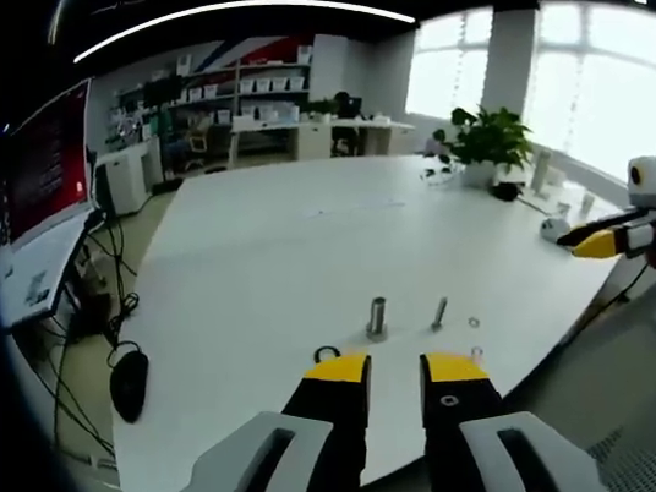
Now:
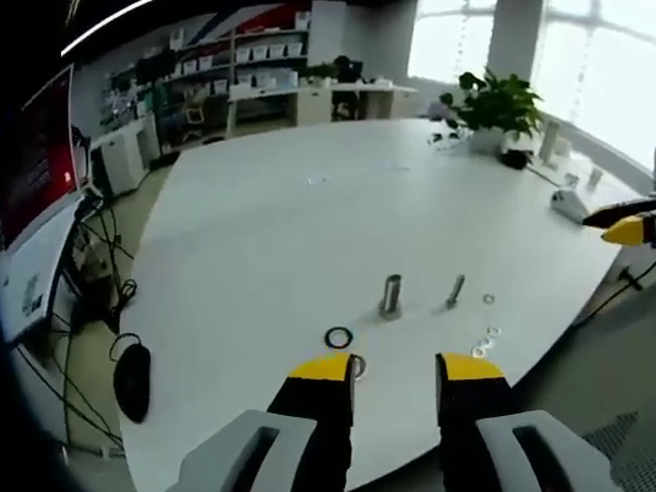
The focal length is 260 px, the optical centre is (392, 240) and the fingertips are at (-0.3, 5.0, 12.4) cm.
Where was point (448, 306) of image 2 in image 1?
[433, 329]
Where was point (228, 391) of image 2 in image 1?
[222, 401]
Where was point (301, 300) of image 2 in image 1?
[294, 321]
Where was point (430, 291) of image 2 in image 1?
[416, 316]
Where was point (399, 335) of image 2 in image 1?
[385, 356]
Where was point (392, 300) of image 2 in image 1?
[378, 322]
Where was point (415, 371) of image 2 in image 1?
[400, 388]
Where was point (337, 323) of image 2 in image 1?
[326, 343]
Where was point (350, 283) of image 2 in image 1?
[340, 307]
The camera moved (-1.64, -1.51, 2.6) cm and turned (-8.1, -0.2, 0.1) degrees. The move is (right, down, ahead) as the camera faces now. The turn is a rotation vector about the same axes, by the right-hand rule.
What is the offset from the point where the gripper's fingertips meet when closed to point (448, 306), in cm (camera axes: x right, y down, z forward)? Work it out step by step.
Same point in image 1: (433, 329)
Lens distortion: too large to triangulate
Estimated depth ≈ 36.3 cm
Right of the camera ≈ 8.2 cm
Down from the camera ≈ 9.6 cm
Offset = (right, down, depth) - fingertips = (8.2, 9.6, 36.3) - (-0.3, 5.0, 12.4) = (8.5, 4.6, 23.9) cm
Would the fingertips close on that exact spot? no
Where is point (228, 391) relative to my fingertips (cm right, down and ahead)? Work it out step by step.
Same point in image 1: (222, 401)
Lens distortion: too large to triangulate
Estimated depth ≈ 21.9 cm
Right of the camera ≈ -19.0 cm
Down from the camera ≈ 17.4 cm
Offset = (right, down, depth) - fingertips = (-19.0, 17.4, 21.9) - (-0.3, 5.0, 12.4) = (-18.7, 12.4, 9.5) cm
Would the fingertips close on that exact spot? no
